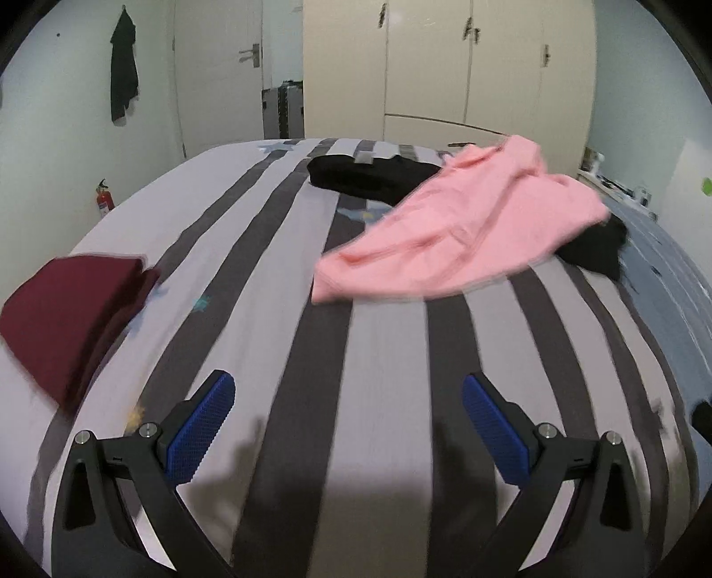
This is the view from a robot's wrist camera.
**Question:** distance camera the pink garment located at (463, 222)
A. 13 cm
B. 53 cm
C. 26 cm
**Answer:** C

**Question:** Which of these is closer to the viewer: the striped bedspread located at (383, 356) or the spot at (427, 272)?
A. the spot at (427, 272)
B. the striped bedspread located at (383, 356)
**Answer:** B

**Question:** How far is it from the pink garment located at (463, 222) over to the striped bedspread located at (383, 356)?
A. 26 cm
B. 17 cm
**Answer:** B

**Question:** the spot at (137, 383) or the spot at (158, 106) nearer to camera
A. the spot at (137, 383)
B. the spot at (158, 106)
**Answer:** A

